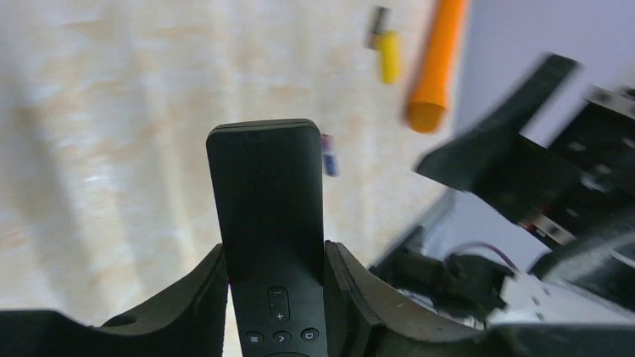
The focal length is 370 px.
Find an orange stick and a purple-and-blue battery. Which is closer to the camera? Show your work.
Orange stick: at (426, 108), depth ≈ 47.0 cm
Purple-and-blue battery: at (334, 165), depth ≈ 36.2 cm
Compare the depths: 36.2 < 47.0
Answer: purple-and-blue battery
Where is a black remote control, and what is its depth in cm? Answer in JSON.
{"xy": [264, 153], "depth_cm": 11.9}
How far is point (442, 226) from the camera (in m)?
0.770
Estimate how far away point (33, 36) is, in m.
0.155
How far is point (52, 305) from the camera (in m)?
0.186
